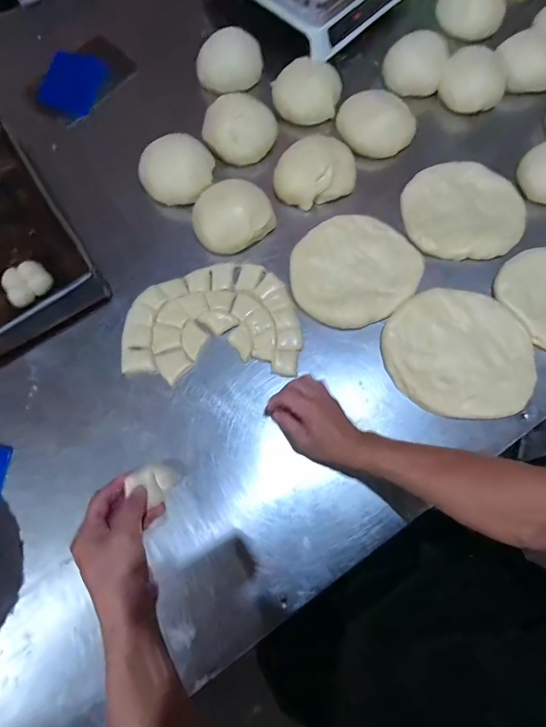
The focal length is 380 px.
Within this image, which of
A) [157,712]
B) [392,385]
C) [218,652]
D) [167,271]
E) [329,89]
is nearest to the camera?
[157,712]

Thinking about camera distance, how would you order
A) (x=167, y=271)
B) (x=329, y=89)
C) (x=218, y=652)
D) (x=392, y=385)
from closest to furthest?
(x=218, y=652) → (x=392, y=385) → (x=167, y=271) → (x=329, y=89)

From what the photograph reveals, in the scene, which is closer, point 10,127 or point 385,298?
point 385,298

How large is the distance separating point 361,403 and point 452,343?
160 millimetres

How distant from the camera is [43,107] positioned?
722 millimetres

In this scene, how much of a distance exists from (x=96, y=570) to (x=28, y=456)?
9.97 inches

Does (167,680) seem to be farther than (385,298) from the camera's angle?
No

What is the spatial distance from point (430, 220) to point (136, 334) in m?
0.51

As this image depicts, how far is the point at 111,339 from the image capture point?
22.63 inches

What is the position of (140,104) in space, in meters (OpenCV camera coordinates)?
(-0.244, -0.478, 0.707)

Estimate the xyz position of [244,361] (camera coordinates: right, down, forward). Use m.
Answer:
(-0.042, -0.003, 0.562)

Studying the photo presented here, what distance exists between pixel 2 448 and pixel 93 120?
60.2 centimetres

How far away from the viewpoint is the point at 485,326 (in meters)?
0.57

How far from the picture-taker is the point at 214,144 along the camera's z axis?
0.67 m

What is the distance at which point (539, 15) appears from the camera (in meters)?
0.78

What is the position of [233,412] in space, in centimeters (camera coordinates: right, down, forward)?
(-5.6, 7.0, 54.0)

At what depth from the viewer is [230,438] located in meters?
0.53

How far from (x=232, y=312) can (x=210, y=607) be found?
0.39 meters

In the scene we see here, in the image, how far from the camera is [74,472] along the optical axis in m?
0.51

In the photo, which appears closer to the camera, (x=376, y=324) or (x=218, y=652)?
(x=218, y=652)

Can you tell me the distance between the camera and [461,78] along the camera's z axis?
715 millimetres

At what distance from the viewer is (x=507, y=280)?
0.61m

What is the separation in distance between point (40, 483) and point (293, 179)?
58.8cm
